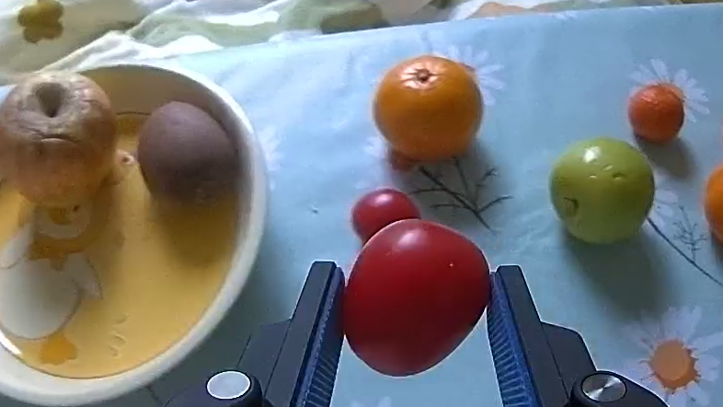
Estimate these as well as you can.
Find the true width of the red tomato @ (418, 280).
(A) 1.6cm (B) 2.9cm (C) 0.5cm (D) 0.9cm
B
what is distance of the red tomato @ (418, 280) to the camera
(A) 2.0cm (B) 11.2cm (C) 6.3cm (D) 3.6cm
B
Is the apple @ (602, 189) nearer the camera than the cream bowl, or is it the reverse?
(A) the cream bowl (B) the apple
B
